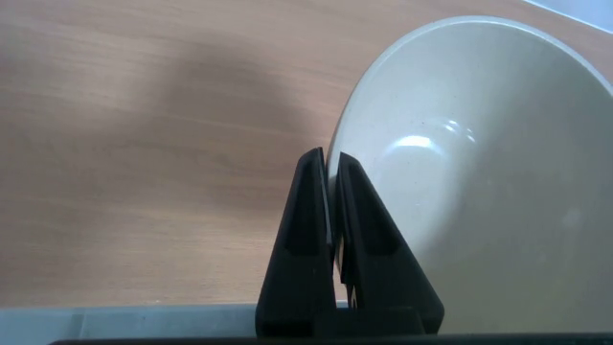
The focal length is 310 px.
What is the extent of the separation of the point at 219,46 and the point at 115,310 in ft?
0.716

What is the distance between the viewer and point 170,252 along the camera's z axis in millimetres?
186

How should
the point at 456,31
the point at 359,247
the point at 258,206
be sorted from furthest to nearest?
the point at 258,206 > the point at 456,31 > the point at 359,247

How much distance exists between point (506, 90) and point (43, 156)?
0.251 metres

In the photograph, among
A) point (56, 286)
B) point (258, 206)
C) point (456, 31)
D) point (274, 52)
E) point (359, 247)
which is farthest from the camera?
point (274, 52)

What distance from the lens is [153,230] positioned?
18.8 centimetres

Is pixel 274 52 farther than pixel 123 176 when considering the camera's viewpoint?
Yes

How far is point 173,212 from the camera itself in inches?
7.74

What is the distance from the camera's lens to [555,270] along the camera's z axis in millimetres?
137

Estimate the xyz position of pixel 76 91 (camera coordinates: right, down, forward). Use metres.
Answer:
(-0.155, -0.057, 0.209)

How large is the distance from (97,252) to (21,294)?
0.115ft

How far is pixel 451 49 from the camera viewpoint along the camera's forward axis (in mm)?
125

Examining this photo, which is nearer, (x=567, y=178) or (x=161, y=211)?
(x=567, y=178)

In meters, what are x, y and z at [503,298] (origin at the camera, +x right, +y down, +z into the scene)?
(0.089, 0.055, 0.140)

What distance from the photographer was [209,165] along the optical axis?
220mm

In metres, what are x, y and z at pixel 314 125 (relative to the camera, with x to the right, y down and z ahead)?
(0.007, -0.044, 0.274)

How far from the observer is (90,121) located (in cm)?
20.3

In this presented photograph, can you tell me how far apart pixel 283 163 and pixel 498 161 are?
14.4cm

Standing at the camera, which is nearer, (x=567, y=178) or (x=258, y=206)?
(x=567, y=178)

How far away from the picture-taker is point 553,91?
13.2cm

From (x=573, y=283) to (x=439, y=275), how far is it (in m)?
0.053

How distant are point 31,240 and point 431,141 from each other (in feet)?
0.704

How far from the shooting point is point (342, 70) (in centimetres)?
32.3
